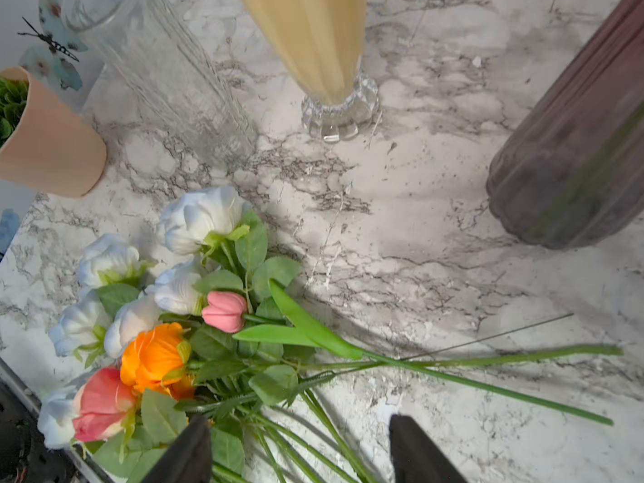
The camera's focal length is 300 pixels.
Looking at the picture, what's the actual width of the leaf @ (273, 383), in inches?
Around 1.4 in across.

What's the distance between the pink tulip bud @ (222, 313) and the leaf @ (273, 383), in inches?
Just about 2.9 in.

